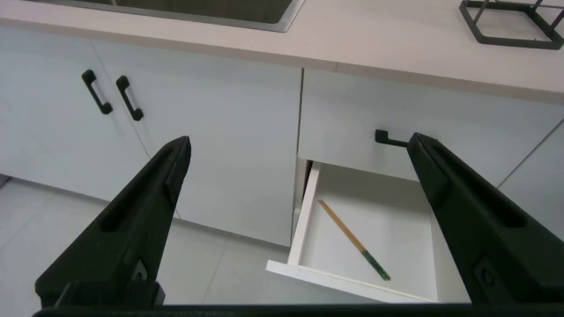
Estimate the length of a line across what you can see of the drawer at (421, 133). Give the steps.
True span ≈ 36.6 cm
Edge pixels: (302, 116), (532, 149)
Span in pixels = √((532 - 302)² + (149 - 116)²) = 232 px
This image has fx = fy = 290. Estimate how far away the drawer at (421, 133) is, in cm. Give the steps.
Distance from the camera = focal length × true span / span in pixels = 290 × 36.6 / 232 = 45.8 cm
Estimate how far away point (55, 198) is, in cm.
117.7
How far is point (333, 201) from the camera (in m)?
0.739
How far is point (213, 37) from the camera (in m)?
0.455
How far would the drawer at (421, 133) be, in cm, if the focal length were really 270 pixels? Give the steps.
Distance from the camera = focal length × true span / span in pixels = 270 × 36.6 / 232 = 42.6 cm
